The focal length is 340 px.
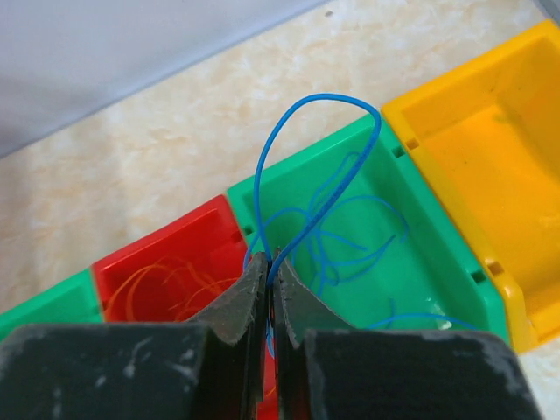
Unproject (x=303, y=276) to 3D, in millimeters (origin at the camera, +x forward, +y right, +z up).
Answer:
(294, 20, -54)

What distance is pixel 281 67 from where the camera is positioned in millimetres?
353

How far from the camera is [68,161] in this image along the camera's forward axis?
1.302 feet

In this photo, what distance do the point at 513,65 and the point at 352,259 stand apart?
7.13 inches

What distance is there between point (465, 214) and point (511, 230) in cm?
9.3

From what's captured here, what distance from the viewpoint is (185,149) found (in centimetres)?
35.9

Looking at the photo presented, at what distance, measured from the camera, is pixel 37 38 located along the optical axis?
0.320 metres

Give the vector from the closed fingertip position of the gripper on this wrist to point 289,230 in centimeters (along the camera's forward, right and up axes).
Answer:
(15.0, 1.2, 0.5)

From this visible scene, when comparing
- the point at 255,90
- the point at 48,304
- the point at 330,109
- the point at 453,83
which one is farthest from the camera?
the point at 255,90

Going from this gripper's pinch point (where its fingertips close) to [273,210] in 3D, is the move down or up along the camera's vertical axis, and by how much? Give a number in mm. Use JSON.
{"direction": "up", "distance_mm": 22}

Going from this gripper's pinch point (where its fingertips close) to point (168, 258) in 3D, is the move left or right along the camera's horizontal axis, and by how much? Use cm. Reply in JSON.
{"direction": "left", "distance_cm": 8.8}

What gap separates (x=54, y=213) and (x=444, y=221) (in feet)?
1.301

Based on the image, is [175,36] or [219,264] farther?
[175,36]

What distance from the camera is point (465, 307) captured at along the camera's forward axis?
0.230 meters

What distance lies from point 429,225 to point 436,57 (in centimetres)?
18.7

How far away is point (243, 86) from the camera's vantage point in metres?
0.359

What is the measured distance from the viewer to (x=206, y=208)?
247 millimetres

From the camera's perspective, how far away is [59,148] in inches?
15.95

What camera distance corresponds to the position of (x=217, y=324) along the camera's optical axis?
7.4cm

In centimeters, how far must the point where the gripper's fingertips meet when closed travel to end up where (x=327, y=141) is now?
11.6

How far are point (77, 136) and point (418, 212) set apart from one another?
386 mm

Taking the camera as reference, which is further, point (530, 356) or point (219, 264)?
point (219, 264)

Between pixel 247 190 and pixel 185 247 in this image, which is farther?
pixel 185 247

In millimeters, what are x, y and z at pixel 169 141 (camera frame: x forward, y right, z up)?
(366, -118, 77)

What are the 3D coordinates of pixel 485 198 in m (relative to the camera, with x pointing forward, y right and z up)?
(0.272, 0.164, 0.012)

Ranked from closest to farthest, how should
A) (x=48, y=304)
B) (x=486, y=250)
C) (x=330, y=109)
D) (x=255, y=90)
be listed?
(x=486, y=250), (x=48, y=304), (x=330, y=109), (x=255, y=90)

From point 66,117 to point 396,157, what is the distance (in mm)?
395
